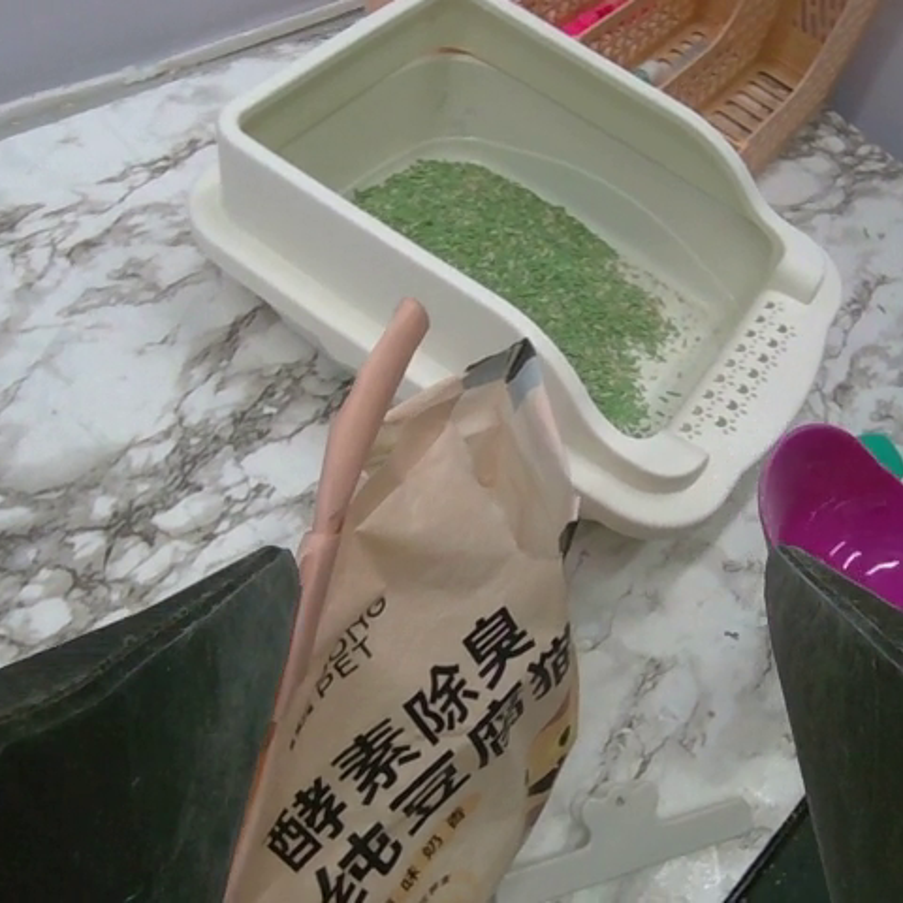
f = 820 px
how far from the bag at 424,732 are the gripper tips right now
Close to 134mm.

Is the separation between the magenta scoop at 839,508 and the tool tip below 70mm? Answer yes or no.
no

